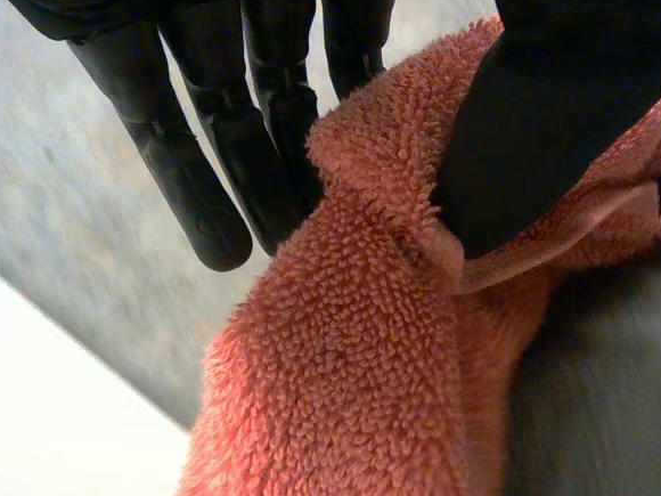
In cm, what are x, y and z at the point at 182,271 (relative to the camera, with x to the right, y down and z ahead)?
(-15.9, 2.6, 48.7)

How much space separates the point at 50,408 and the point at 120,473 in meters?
0.097

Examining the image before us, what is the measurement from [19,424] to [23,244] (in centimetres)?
18.0

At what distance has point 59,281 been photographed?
471mm

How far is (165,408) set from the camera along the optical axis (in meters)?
0.491

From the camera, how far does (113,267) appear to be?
0.478 meters

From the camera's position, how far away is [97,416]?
462mm

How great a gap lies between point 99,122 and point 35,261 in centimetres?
15.9

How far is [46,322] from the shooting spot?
46.7 cm

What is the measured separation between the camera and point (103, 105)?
1.535 ft

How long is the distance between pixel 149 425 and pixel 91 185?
261 millimetres

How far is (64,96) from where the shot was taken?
0.462 meters

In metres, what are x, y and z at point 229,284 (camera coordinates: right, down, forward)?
(-0.110, 0.040, 0.494)

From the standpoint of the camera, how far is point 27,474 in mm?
451

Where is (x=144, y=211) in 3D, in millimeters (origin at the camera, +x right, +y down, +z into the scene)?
(-197, -39, 479)

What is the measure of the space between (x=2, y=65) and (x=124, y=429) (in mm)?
388

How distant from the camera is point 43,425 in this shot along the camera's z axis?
1.477 ft

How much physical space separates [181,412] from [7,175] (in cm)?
30.5
